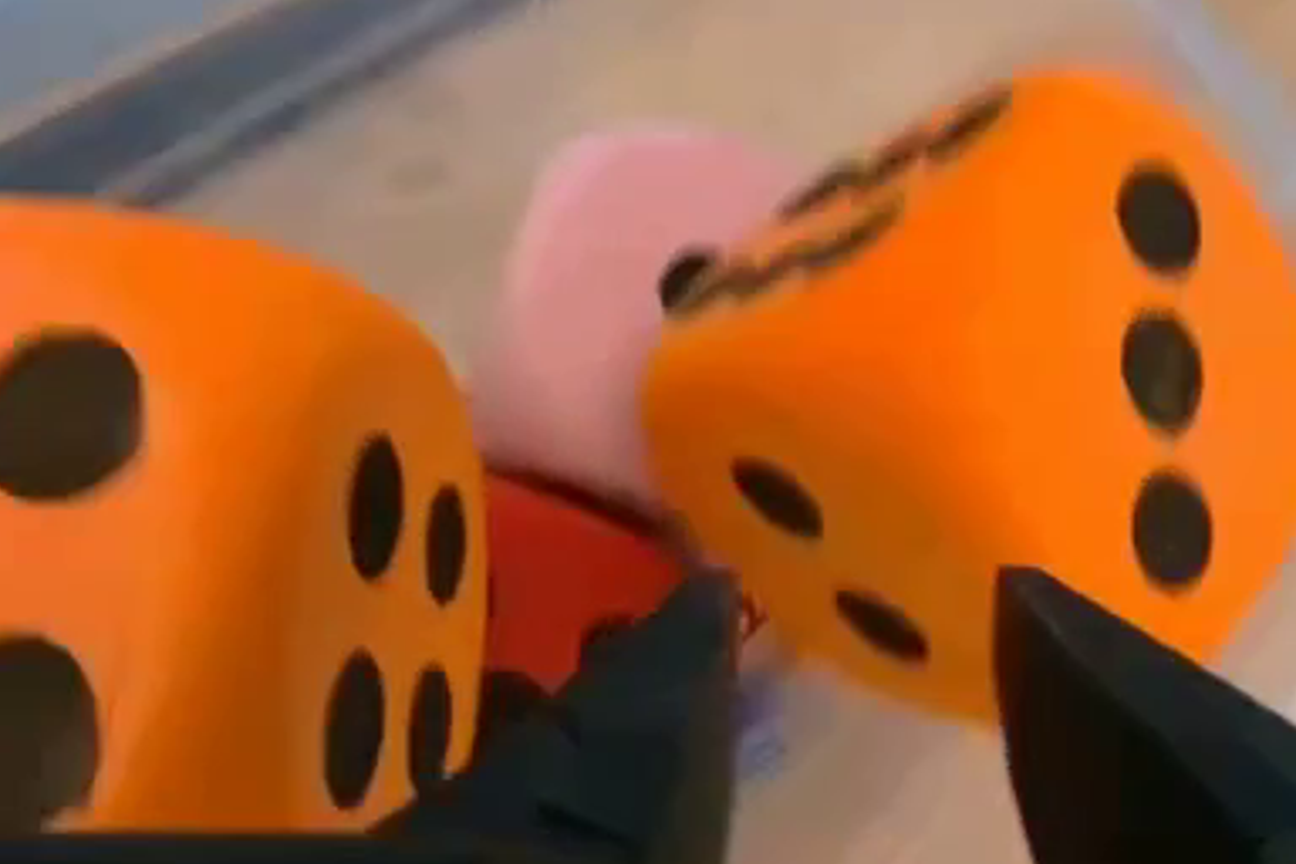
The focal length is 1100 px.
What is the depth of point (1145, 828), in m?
0.072
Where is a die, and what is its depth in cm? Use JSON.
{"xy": [987, 369], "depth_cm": 13.6}
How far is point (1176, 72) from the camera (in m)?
0.391
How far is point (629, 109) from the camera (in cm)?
31.5
